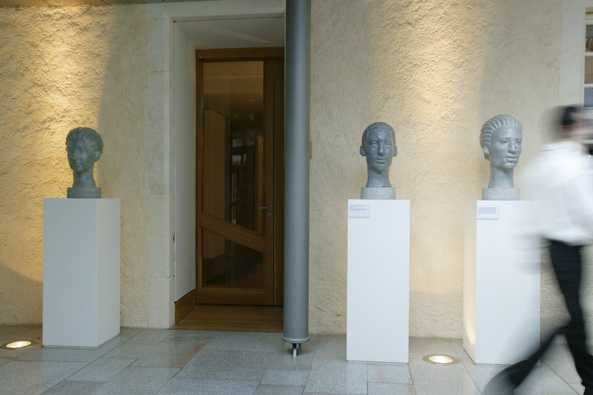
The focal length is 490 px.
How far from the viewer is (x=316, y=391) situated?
120 inches

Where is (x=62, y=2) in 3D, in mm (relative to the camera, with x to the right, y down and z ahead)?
(-2173, -1810, 4578)

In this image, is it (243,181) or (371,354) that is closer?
(371,354)

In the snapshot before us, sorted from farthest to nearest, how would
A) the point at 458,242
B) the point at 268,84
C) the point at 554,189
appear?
the point at 268,84 > the point at 458,242 > the point at 554,189

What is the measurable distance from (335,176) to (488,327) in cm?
174

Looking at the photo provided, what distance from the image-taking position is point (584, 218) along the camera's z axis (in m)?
2.49

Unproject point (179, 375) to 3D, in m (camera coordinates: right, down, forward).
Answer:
(-0.79, 1.20, 3.31)

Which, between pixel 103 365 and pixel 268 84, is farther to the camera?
pixel 268 84

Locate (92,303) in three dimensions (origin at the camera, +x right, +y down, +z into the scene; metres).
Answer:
(-1.62, 0.84, 3.90)

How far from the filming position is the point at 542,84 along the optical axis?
4191 millimetres

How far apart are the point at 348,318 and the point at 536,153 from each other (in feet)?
7.13

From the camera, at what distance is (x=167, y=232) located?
179 inches

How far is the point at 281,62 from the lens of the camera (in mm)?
5301

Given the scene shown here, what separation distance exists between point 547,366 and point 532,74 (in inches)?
92.9

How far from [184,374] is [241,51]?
134 inches

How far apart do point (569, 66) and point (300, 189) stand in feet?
8.32

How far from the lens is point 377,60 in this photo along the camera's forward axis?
171 inches

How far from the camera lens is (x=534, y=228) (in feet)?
8.72

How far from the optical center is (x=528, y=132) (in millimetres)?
4219

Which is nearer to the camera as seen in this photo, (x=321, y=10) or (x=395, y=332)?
(x=395, y=332)

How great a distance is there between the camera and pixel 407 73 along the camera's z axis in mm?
4312

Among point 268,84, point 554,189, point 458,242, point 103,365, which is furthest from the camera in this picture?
point 268,84

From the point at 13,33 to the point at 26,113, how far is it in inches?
30.7
